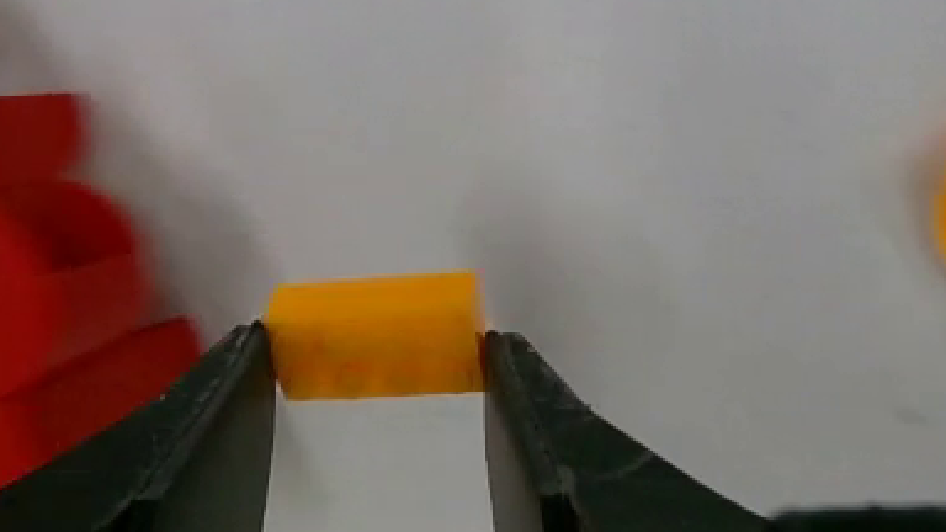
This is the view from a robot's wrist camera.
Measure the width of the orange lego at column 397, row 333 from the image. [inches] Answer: 0.7in
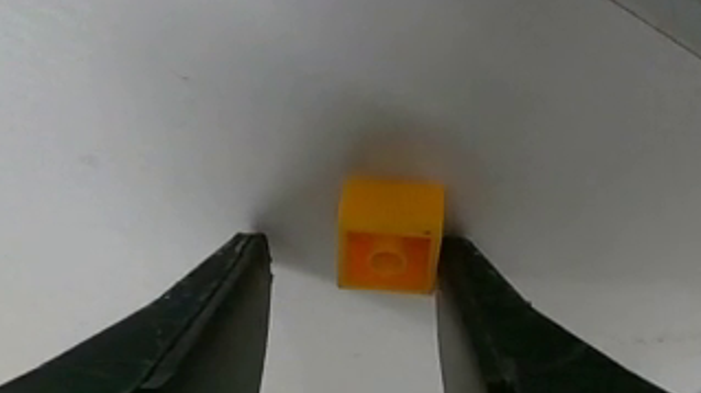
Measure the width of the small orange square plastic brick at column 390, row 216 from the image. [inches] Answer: 0.6in
